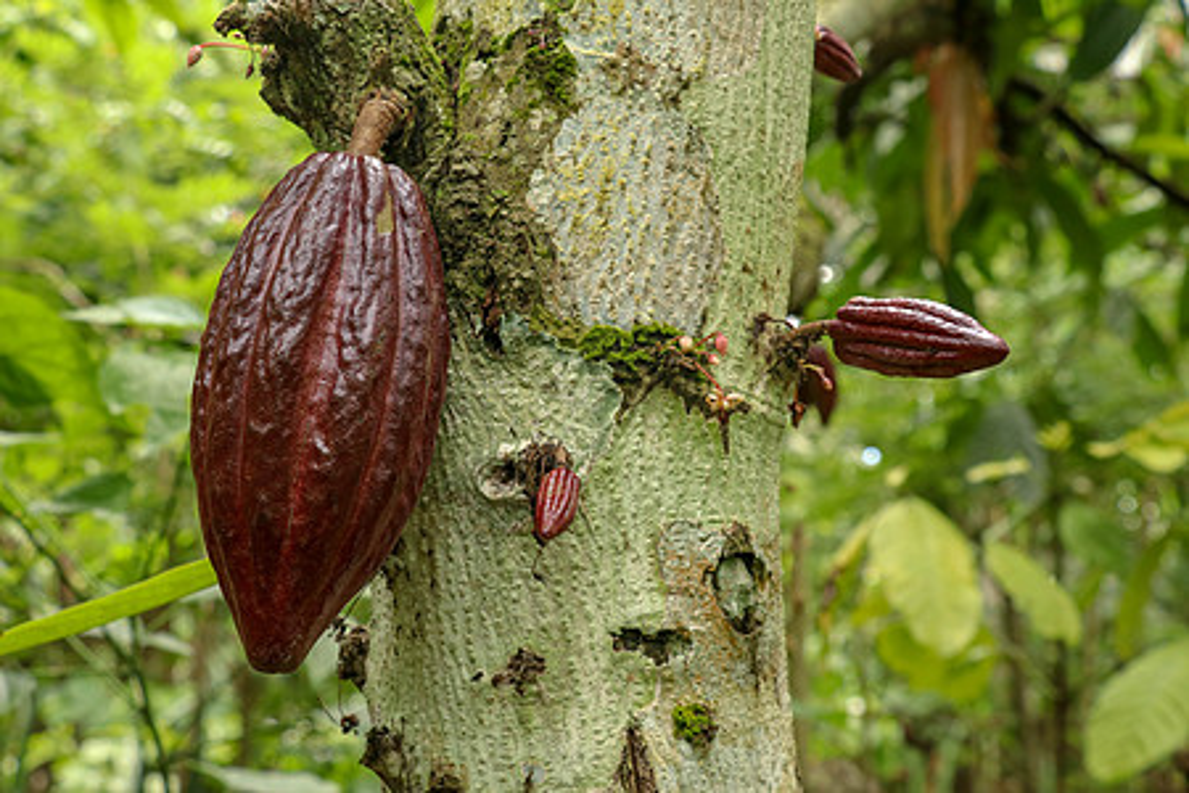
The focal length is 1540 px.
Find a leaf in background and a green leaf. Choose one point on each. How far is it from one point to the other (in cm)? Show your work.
Leaf in background: pixel (952, 141), depth ≈ 139.1 cm
Green leaf: pixel (926, 574), depth ≈ 140.1 cm
Difference in the image plane ≈ 39.3 cm
Depth difference = 140.1 - 139.1 = 1.0 cm
Straight-line distance = √(difference in the image plane² + depth difference²) = √(39.3² + 1.0²) = 39.3 cm
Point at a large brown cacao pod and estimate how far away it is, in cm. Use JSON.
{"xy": [318, 397], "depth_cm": 53.4}
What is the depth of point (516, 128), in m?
0.588
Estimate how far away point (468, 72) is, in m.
0.601
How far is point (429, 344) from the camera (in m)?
0.546
